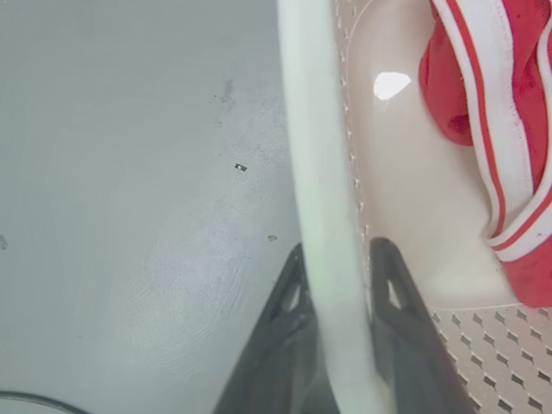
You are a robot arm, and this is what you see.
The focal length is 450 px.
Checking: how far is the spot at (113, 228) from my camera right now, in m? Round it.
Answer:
0.42
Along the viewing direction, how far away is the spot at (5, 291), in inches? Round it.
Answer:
18
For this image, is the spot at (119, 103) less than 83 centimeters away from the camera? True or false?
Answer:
true
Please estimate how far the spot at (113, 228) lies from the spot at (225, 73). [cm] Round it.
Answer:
17
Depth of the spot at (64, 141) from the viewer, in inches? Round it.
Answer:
17
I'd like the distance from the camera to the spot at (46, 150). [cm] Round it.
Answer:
44
